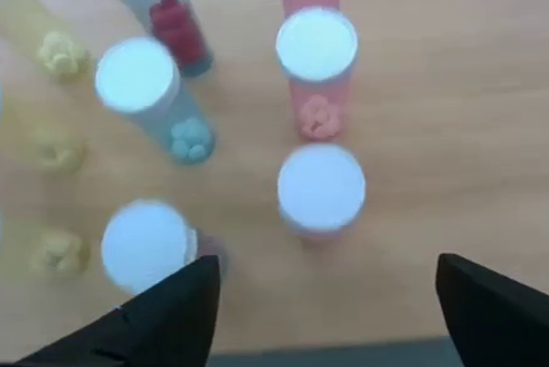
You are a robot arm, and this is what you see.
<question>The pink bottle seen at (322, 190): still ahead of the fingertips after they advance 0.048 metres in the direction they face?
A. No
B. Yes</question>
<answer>A</answer>
